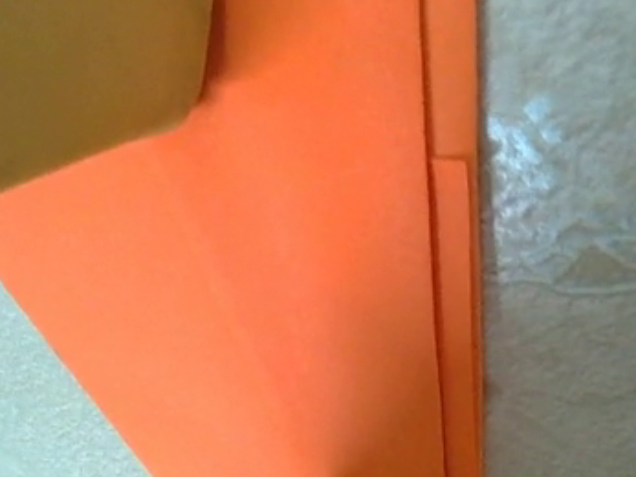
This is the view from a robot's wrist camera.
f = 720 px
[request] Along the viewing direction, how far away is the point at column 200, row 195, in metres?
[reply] 0.083 m.
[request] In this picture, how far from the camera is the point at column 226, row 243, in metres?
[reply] 0.084 m.
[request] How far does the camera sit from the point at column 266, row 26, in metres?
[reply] 0.071 m.
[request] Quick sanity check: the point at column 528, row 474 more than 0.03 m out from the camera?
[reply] Yes.
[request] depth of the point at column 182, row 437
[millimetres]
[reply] 103 mm.
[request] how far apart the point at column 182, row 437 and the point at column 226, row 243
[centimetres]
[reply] 3.5 cm.
